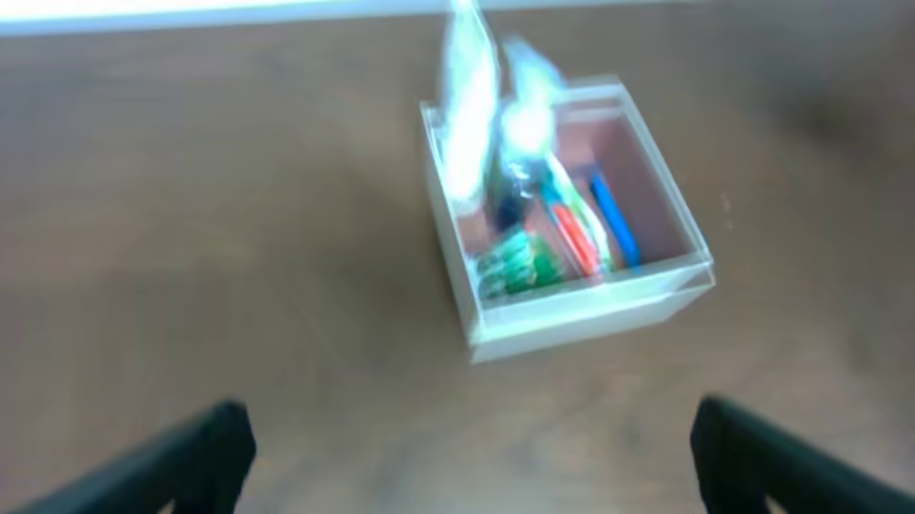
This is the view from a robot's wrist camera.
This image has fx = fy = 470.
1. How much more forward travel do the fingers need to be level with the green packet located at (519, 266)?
Roughly 29.0 centimeters.
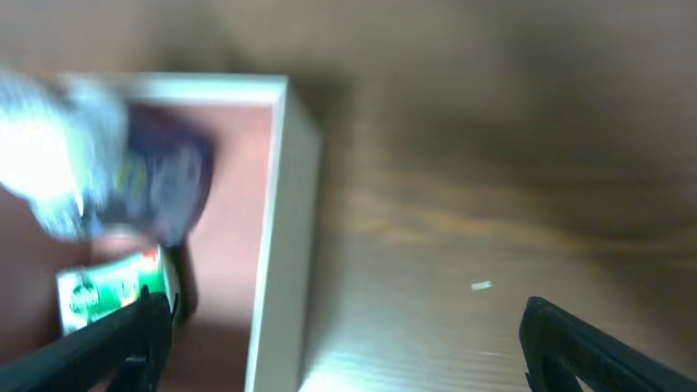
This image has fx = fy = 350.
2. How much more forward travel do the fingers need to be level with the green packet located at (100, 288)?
Roughly 13.0 centimeters.
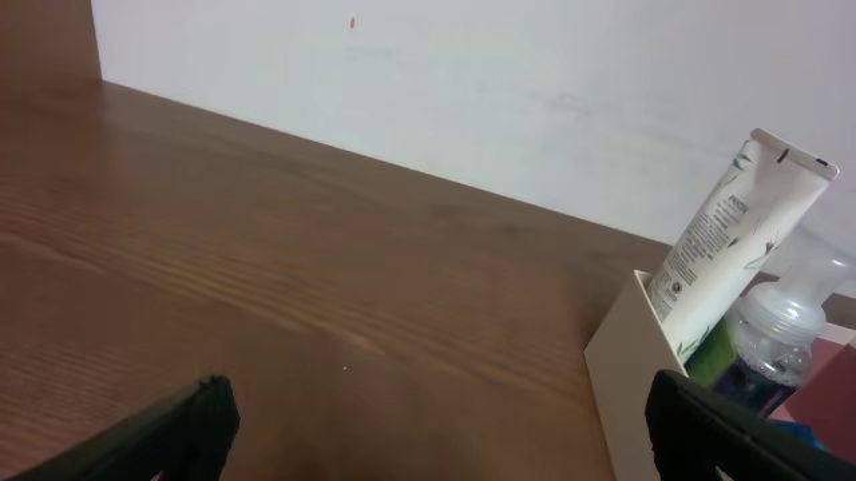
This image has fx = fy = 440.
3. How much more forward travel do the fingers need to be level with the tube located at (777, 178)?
Roughly 16.7 centimeters.
